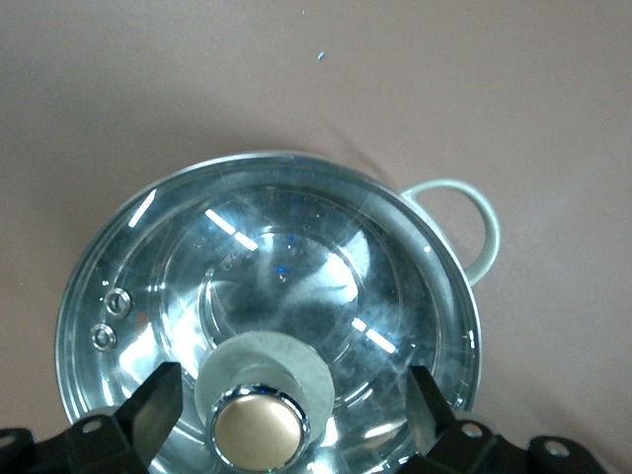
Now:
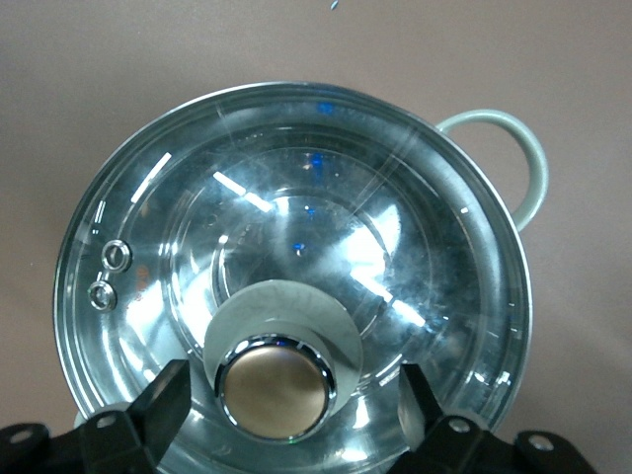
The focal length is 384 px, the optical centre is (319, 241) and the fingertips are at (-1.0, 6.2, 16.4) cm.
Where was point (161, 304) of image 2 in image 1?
[154, 339]
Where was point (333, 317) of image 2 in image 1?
[309, 363]
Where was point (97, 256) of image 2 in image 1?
[98, 298]
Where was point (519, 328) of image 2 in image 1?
[472, 359]
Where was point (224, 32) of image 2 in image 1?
[217, 74]
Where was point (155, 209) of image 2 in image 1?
[150, 251]
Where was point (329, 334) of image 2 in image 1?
[305, 377]
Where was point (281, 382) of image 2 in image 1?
[263, 425]
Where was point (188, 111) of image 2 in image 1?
[188, 174]
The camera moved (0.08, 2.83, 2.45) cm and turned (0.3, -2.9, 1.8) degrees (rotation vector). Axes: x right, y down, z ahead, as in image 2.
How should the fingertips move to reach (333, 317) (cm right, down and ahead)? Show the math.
In image 1: (309, 363)
Lens distortion: small
With the camera's turn undone = (309, 363) rotated by (-0.3, 2.9, -1.8) degrees = (332, 365)
Parallax in y = 365 - 317 = 48 px
Pixels from centre = 365 - 241 = 124 px
Depth = (focal length * move down - pixels from centre * move ahead) / parallax = (384 * 2.83 - 124 * 2.45) / 48 = (1086.72 - 303.8) / 48 = 782.92 / 48 = 16.3 cm
Right of the camera = (x - centre x) * depth / focal length = (333 - 319) * 16.3 / 384 = 0.6 cm
Down from the camera = (y - centre y) * depth / focal length = (317 - 241) * 16.3 / 384 = 3.2 cm
From the fingertips = (right, down, depth) - fingertips = (0.6, 3.2, 16.3) - (-1.0, 6.2, 16.4) = (1.6, -3.0, -0.1) cm
Is that point where the fingertips would close? no
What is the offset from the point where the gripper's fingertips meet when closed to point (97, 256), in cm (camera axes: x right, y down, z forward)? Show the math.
In image 1: (98, 298)
Lens distortion: small
With the camera's turn undone = (98, 298) rotated by (-0.3, 2.9, -1.8) degrees = (125, 305)
Parallax in y = 305 - 256 = 49 px
Pixels from centre = 305 - 241 = 64 px
Depth = (focal length * move down - pixels from centre * move ahead) / parallax = (384 * 2.83 - 64 * 2.45) / 49 = (1086.72 - 156.8) / 49 = 929.92 / 49 = 19.0 cm
Right of the camera = (x - centre x) * depth / focal length = (97 - 319) * 19.0 / 384 = -11.0 cm
Down from the camera = (y - centre y) * depth / focal length = (256 - 241) * 19.0 / 384 = 0.7 cm
From the fingertips = (right, down, depth) - fingertips = (-11.0, 0.7, 19.0) - (-1.0, 6.2, 16.4) = (-10.0, -5.5, 2.6) cm
Is that point where the fingertips would close? no
